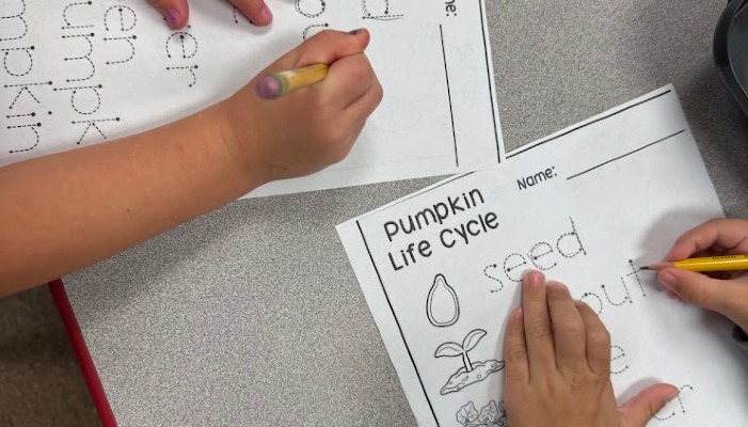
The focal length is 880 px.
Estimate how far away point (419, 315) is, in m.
0.517
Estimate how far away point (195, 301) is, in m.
0.501
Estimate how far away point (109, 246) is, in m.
0.464
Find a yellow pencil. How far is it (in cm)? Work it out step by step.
Location: (290, 80)
Edge pixels: (257, 91), (328, 67)
Size in pixels = sqrt((328 - 257)^2 + (91 - 67)^2) = 75 px
Actual size ≈ 3.4 cm
Distance = focal length * actual size / size in pixels = 880 * 3.4 / 75 = 39.9 cm
